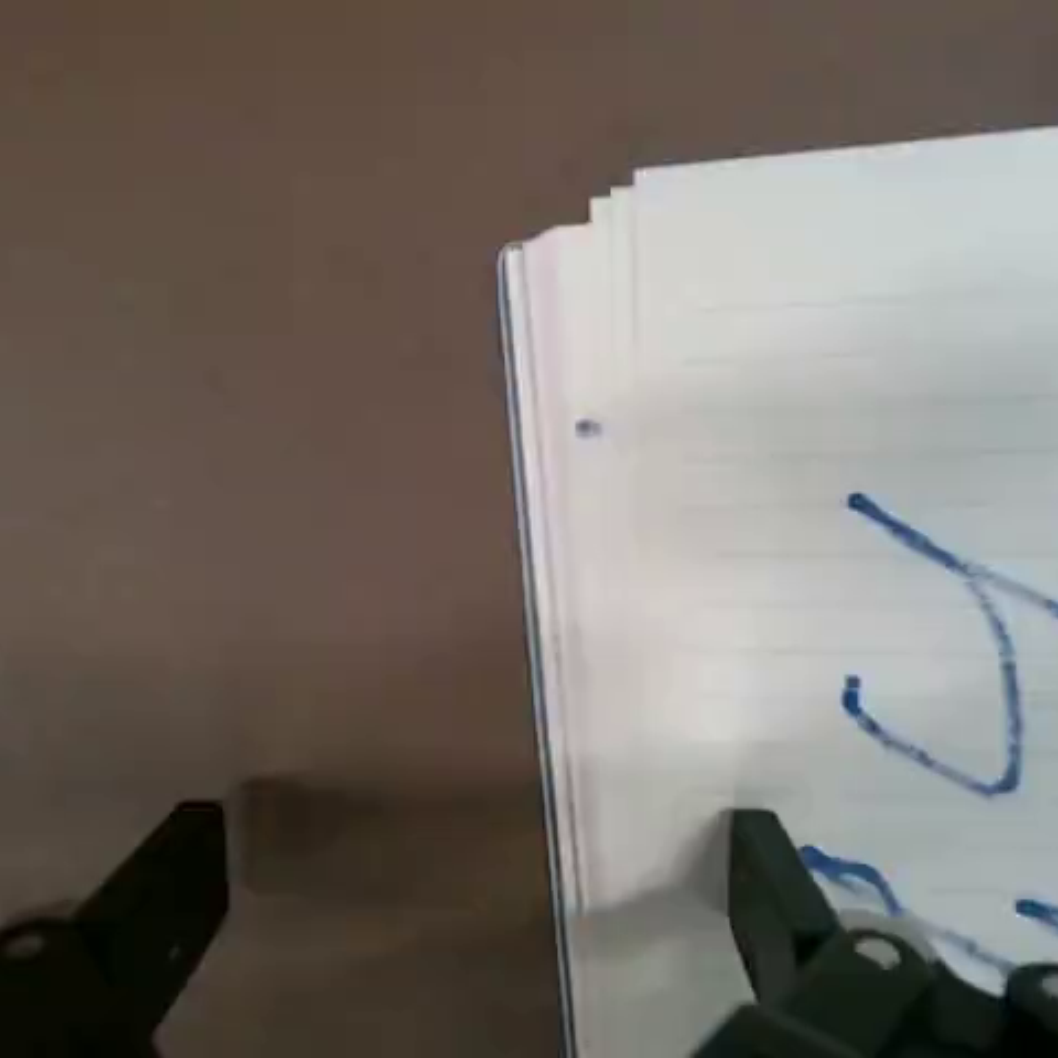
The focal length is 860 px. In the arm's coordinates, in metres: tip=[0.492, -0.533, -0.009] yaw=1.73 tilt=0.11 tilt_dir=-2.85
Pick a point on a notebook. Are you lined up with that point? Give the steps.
Notebook: at (871, 413)
Spot straight below the gripper: (480, 818)
Offset right in the image: about 0.064 m
Offset up in the image: about 0.072 m
Image right, in the arm's axes = (cos(yaw), sin(yaw)) = (cos(1.73), sin(1.73)) = (-0.159, 0.987)
Image up, in the arm's axes = (-sin(yaw), cos(yaw)) = (-0.987, -0.159)
Move = offset right * image right + offset up * image up = 0.064 * (-0.159, 0.987) + 0.072 * (-0.987, -0.159) = (-0.081, 0.052) m
Goal = tip + move = (0.492, -0.533) + (-0.081, 0.052) = (0.411, -0.481) m
Length of the move = sqrt((-0.081)^2 + 0.052^2) = 0.096 m
Lined up (within 0.02 m)? 0.096 >= 0.02, so no
